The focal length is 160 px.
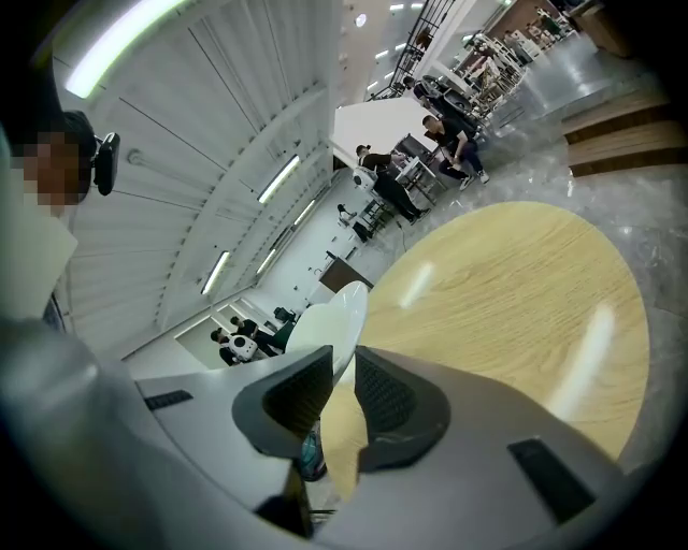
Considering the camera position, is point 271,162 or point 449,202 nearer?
point 449,202

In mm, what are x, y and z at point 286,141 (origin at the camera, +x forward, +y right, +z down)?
(2493, -1087, -2418)

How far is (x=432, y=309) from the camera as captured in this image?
0.849 ft

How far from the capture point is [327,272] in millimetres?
2325

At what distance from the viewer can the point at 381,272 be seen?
2.66 m

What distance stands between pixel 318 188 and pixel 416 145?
9.863 feet

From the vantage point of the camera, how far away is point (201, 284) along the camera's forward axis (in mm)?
3190

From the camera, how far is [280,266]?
4.92 m

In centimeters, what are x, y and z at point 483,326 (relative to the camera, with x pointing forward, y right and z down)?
(16.0, 17.2, 7.0)

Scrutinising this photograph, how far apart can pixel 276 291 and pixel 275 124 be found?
449.8 centimetres

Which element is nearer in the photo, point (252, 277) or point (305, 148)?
point (305, 148)

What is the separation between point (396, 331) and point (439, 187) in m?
3.17

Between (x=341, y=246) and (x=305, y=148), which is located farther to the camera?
(x=341, y=246)

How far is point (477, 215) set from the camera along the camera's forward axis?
0.28 m

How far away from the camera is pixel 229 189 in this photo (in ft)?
6.53

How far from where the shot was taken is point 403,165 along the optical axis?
262.3cm

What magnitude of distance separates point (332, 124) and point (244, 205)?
2.57 metres
